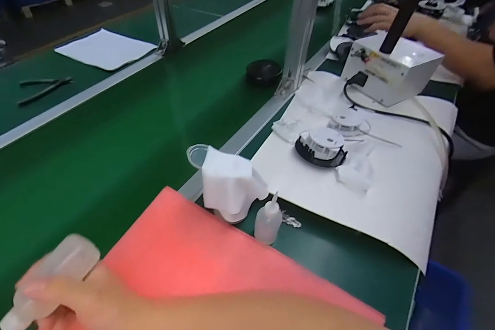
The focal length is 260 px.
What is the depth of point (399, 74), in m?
0.597
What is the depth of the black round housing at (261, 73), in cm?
72.2
